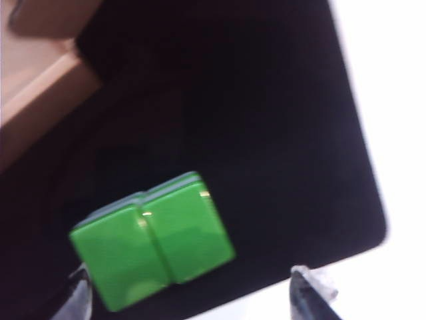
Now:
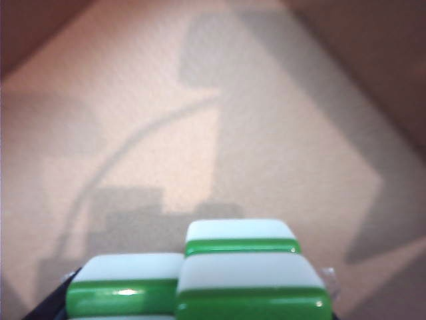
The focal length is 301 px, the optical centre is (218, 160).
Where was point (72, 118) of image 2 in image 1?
out of view
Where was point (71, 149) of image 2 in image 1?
out of view
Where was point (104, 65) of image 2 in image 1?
out of view
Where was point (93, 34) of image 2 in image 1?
out of view
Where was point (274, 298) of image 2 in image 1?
moved
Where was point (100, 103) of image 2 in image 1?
out of view
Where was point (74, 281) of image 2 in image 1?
on the gripper
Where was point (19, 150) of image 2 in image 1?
out of view
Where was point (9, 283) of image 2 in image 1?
out of view
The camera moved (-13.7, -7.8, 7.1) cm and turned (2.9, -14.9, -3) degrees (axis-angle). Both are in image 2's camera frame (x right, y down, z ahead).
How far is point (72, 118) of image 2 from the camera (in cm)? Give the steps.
Match in image 1: out of view, so can't triangulate
Depth ≈ 12.6 cm
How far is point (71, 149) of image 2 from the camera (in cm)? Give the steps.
Match in image 1: out of view, so can't triangulate
Depth ≈ 12.6 cm
